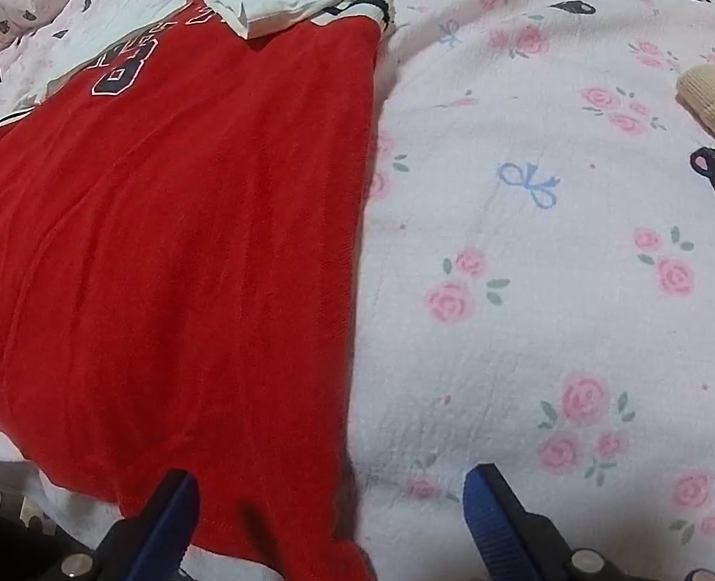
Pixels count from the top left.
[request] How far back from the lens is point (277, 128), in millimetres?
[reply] Roughly 147 millimetres.
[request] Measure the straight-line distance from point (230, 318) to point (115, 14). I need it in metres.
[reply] Roughly 0.36 metres.
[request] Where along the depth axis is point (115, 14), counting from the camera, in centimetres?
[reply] Roughly 31 centimetres.
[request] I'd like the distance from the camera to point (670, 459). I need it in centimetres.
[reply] Roughly 8 centimetres.
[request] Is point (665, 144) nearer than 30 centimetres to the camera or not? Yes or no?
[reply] Yes.
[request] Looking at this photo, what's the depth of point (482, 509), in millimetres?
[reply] Roughly 92 millimetres.
